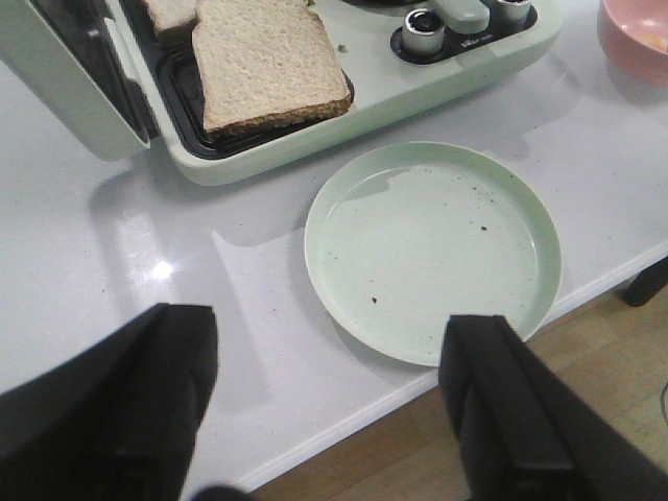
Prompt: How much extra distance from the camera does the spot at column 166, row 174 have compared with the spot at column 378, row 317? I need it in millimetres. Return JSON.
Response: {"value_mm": 71}

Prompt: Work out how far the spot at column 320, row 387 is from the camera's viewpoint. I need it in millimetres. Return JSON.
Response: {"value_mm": 341}

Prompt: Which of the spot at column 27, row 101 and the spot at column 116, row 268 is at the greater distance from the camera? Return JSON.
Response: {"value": "spot at column 27, row 101"}

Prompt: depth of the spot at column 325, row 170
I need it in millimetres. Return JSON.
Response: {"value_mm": 430}

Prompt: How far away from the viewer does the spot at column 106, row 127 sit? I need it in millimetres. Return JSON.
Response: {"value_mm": 295}

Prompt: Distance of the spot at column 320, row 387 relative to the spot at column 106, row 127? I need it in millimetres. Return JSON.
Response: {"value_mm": 209}

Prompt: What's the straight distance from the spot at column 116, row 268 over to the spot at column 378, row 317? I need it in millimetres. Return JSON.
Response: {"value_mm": 200}

